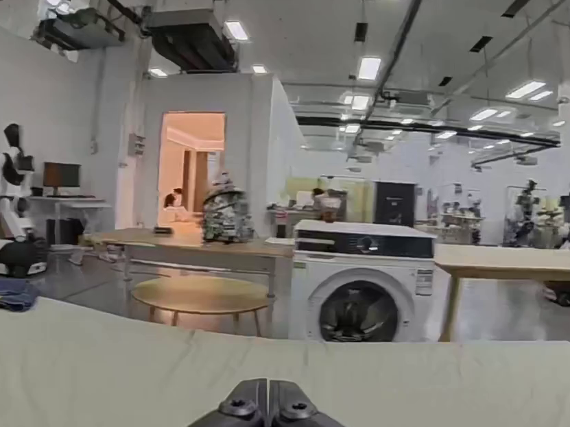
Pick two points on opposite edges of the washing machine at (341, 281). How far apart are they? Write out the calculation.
True size: about 59.0 cm
Endpoints: (291, 279), (432, 286)
Apparent size = sqrt((432 - 291)^2 + (286 - 279)^2) = 141 px
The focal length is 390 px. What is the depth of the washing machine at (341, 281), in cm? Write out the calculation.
Distance from the camera = focal length * true size / apparent size = 390 * 59.0 / 141 = 163.2 cm
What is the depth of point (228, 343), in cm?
101.3
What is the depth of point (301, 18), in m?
8.357
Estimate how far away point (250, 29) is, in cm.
883.5
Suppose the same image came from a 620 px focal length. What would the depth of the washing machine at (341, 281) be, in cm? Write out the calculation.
Distance from the camera = focal length * true size / apparent size = 620 * 59.0 / 141 = 259.4 cm
